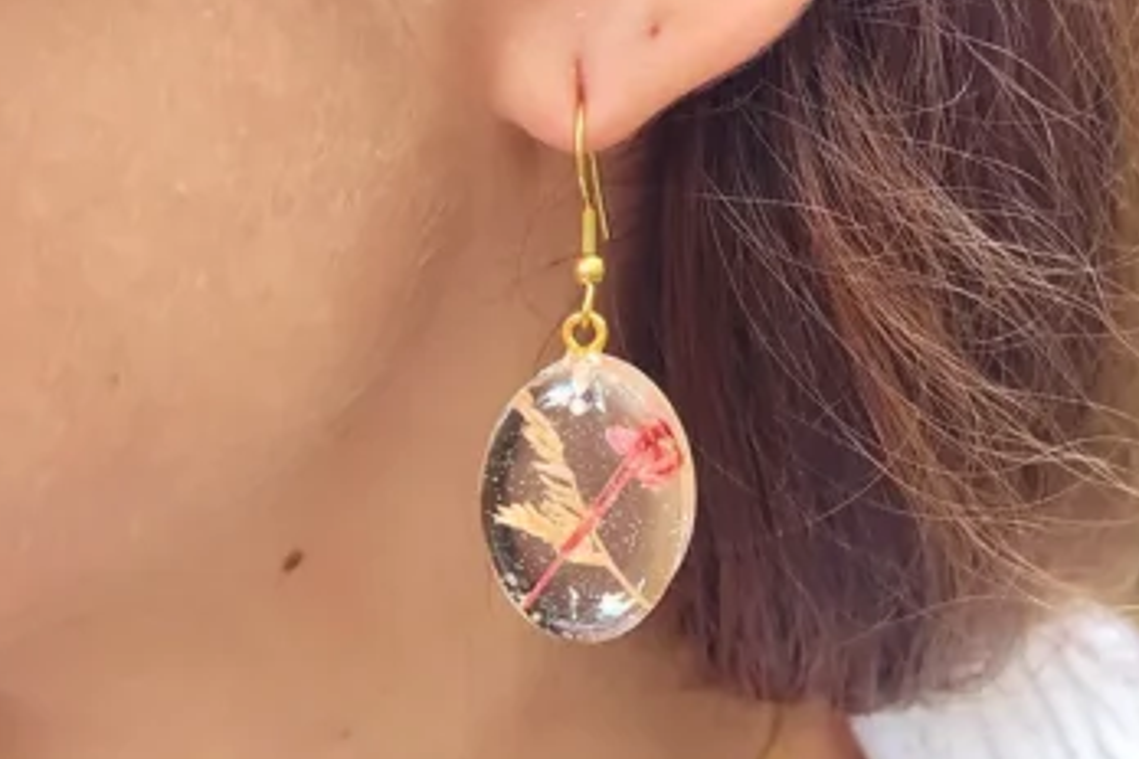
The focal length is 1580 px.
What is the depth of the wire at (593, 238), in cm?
13.2
